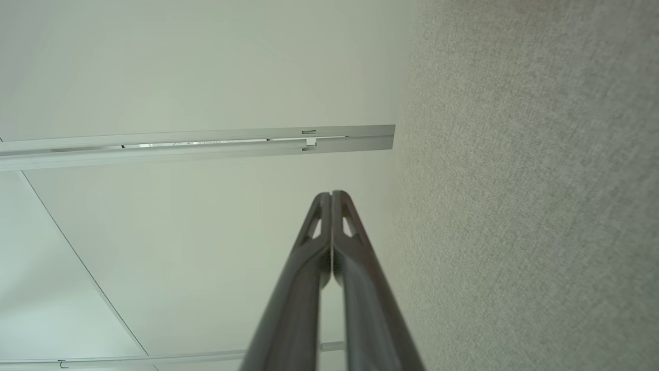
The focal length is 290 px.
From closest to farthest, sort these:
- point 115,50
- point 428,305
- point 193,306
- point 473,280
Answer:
1. point 473,280
2. point 428,305
3. point 115,50
4. point 193,306

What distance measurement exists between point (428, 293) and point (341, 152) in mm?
521

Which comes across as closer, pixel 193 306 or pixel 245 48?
pixel 245 48

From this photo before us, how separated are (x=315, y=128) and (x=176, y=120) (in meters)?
0.339

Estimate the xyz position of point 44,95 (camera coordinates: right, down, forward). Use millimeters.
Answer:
(-651, -206, 619)

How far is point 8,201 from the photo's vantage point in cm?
74.0

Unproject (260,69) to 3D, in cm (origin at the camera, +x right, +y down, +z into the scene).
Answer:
(-15.4, -25.9, 64.1)

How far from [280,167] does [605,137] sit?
71.4cm

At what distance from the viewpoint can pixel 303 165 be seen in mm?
793

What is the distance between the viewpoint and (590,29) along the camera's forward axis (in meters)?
0.120

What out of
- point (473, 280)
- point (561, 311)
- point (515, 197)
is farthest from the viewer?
point (473, 280)

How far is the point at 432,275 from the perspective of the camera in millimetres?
290

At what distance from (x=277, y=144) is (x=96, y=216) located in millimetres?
576

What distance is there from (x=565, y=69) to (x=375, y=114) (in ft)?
1.975

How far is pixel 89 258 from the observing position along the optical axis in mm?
898

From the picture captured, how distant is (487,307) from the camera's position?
0.204m

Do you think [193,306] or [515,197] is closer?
[515,197]

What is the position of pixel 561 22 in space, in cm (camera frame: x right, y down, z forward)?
(10.9, -7.7, 13.3)

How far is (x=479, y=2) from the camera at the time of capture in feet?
0.631

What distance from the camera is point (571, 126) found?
0.134 meters

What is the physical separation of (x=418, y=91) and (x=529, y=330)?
23.3 centimetres

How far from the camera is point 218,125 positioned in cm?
70.8
